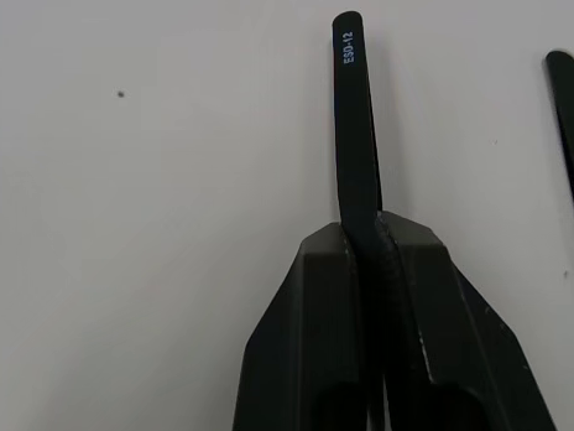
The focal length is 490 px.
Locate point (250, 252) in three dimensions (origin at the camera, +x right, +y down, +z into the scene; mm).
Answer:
(-8, 8, 105)

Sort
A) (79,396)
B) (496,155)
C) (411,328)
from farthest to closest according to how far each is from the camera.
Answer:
(496,155) → (79,396) → (411,328)

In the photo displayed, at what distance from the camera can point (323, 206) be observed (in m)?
0.110

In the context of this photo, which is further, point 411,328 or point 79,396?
point 79,396

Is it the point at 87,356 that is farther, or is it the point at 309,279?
the point at 87,356

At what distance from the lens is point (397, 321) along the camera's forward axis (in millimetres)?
70

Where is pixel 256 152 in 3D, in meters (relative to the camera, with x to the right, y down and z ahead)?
(-0.007, -0.015, 0.120)

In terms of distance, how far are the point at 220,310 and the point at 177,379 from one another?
0.015 metres

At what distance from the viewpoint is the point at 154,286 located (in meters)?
0.102

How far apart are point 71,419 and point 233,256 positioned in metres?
0.041

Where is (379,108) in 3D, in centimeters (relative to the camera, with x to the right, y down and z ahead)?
(2.4, -2.8, 12.6)

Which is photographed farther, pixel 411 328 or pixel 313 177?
pixel 313 177

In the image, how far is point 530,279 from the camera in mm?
100

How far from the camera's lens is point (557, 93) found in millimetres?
124

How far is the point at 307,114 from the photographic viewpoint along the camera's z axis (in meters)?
0.126

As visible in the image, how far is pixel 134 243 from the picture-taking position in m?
0.108

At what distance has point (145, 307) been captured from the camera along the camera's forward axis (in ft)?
0.328

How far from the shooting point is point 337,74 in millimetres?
123

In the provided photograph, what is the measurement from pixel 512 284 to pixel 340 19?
3.29 inches

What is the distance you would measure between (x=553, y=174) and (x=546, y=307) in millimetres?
36

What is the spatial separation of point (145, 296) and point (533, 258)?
83 millimetres

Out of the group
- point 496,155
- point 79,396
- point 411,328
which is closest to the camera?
point 411,328
